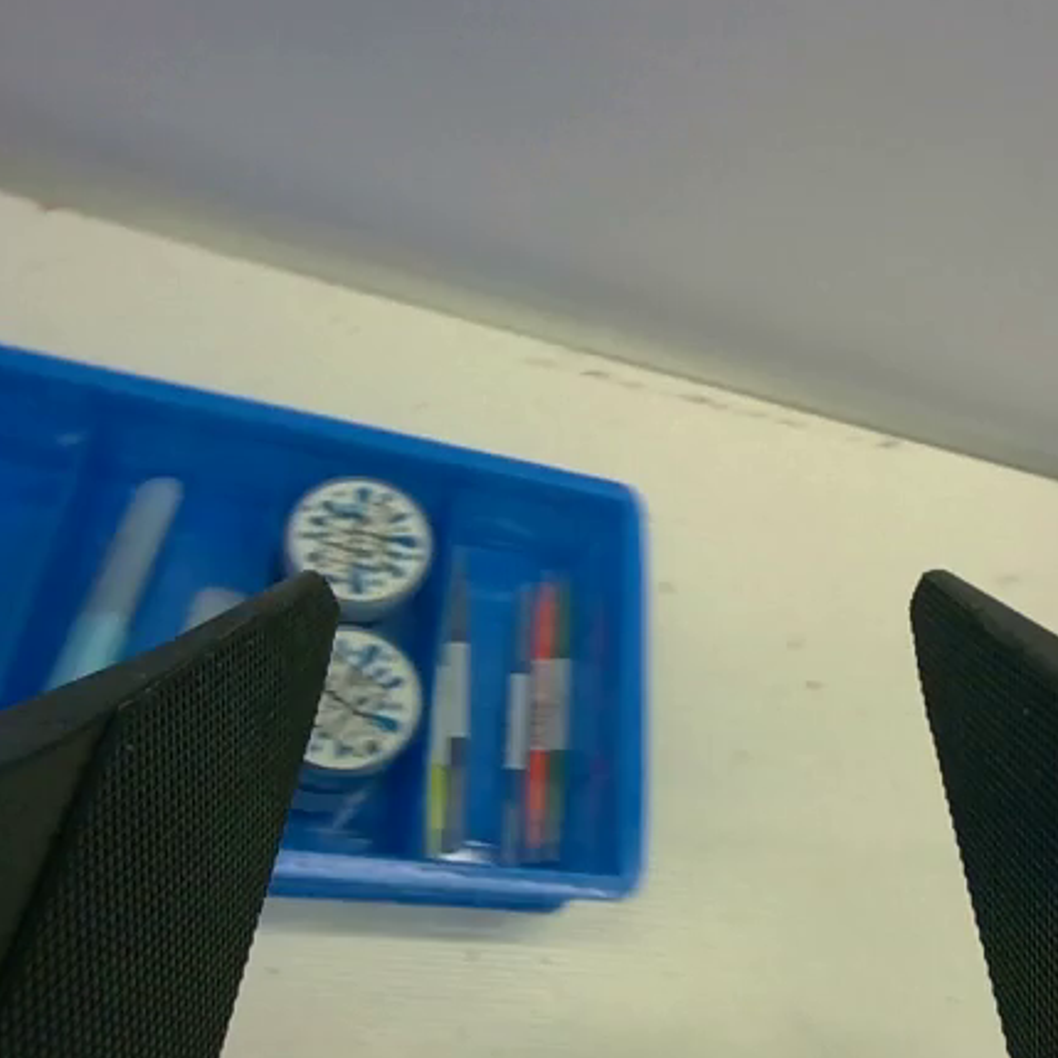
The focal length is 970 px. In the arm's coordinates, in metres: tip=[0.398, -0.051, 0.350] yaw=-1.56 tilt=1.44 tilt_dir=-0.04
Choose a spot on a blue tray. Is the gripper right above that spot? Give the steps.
Blue tray: pixel (3, 459)
Spot straight below the gripper: (323, 942)
Offset right in the image ≈ -0.183 m
Offset up in the image ≈ 0.193 m
Image right, in the arm's axes = (cos(yaw), sin(yaw)) = (cos(-1.56), sin(-1.56)) = (0.011, -1.000)
Image up, in the arm's axes = (-sin(yaw), cos(yaw)) = (1.000, 0.011)
Move = offset right * image right + offset up * image up = -0.183 * (0.011, -1.000) + 0.193 * (1.000, 0.011) = (0.191, 0.185) m
Target = tip + move = (0.398, -0.051) + (0.191, 0.185) = (0.589, 0.134) m
Length of the move = sqrt(0.191^2 + 0.185^2) = 0.266 m
Lined up (within 0.02 m)? 0.266 >= 0.02, so no
